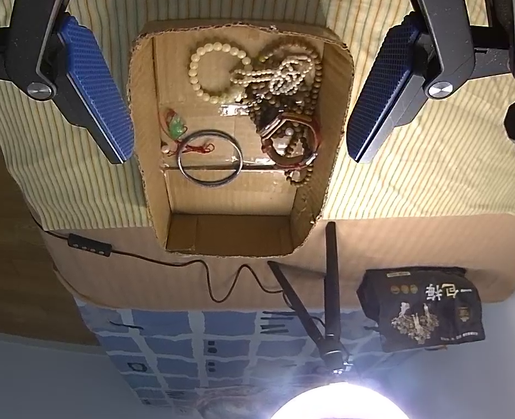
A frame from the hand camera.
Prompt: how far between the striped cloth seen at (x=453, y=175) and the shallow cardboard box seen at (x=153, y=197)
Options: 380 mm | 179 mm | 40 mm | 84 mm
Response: 380 mm

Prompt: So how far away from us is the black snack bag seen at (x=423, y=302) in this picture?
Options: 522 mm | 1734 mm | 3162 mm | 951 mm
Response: 522 mm

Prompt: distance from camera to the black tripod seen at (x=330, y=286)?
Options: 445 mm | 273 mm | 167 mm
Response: 445 mm

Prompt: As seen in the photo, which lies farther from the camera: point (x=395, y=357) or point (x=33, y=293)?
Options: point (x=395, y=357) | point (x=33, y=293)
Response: point (x=33, y=293)

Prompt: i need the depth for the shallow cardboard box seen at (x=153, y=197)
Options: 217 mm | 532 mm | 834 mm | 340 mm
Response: 340 mm

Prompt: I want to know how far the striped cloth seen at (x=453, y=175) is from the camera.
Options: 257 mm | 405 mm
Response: 405 mm

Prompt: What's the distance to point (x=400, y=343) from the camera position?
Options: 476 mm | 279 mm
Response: 476 mm

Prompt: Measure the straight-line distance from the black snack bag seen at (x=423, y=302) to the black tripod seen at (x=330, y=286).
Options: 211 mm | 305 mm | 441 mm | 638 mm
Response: 211 mm

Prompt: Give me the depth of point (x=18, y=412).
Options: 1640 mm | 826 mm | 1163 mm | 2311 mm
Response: 1163 mm

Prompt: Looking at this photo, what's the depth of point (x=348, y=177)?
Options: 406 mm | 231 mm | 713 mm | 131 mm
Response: 406 mm

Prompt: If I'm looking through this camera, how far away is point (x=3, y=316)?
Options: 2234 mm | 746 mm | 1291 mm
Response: 1291 mm

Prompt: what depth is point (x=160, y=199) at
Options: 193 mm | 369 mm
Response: 369 mm

